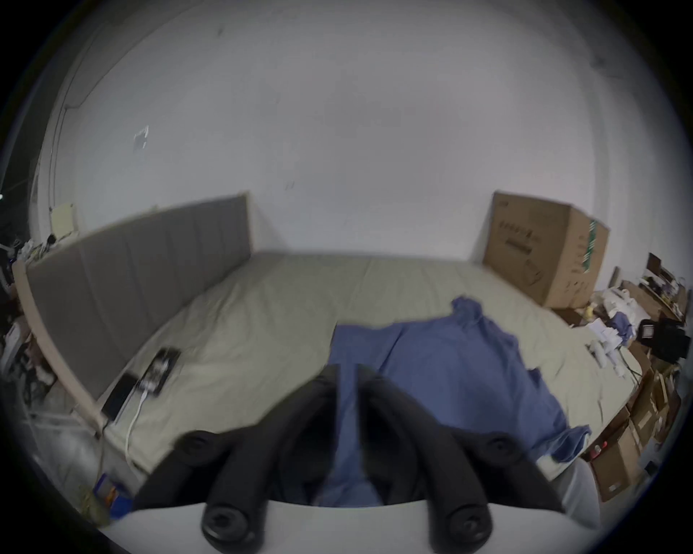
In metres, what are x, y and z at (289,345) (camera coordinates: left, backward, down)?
(0.143, -0.479, 0.167)

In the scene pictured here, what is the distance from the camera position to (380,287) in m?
0.791

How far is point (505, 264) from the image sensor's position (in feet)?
3.277

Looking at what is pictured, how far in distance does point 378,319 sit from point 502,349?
1.245 ft

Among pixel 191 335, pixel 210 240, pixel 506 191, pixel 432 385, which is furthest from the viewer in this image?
pixel 506 191

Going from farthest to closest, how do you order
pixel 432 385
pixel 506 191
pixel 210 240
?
1. pixel 506 191
2. pixel 210 240
3. pixel 432 385

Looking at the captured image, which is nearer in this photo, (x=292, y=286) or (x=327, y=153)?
(x=292, y=286)

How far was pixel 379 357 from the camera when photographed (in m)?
0.450

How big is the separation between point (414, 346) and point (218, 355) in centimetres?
49.4

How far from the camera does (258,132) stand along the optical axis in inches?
36.80

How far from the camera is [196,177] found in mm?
1039

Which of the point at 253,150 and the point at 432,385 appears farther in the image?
the point at 253,150

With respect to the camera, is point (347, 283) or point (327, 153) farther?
point (327, 153)

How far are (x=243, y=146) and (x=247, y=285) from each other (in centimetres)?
87.5

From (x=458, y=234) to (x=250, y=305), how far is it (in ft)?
3.863

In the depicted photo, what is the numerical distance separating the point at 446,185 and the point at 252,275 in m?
1.139

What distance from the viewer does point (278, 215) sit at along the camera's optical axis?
1146 millimetres

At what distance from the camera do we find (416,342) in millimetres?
503

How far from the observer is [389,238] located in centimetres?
117.0

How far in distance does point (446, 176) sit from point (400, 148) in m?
0.306

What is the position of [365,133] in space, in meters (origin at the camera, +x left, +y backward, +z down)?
(-0.098, -0.933, -0.783)

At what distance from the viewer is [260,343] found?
477mm

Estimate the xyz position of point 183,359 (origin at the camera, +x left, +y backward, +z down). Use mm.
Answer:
(409, -380, 204)
